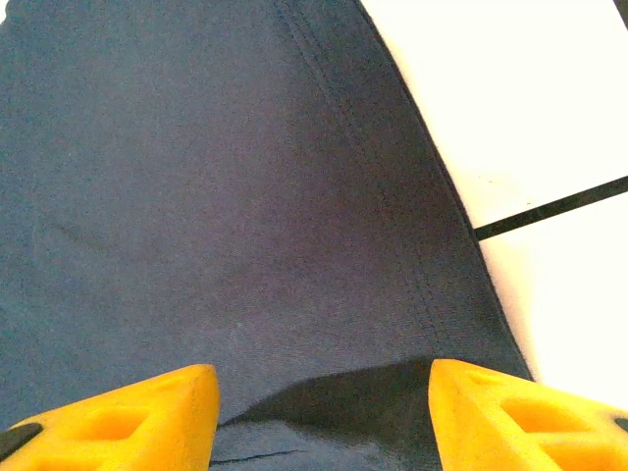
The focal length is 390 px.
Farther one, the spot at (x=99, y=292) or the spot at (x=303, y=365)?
the spot at (x=99, y=292)
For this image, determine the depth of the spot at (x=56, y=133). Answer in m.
0.222 m
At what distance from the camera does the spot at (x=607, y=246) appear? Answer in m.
0.101 m
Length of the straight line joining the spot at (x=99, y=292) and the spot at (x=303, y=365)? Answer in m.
0.129 m
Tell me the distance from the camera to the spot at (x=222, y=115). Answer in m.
0.162 m
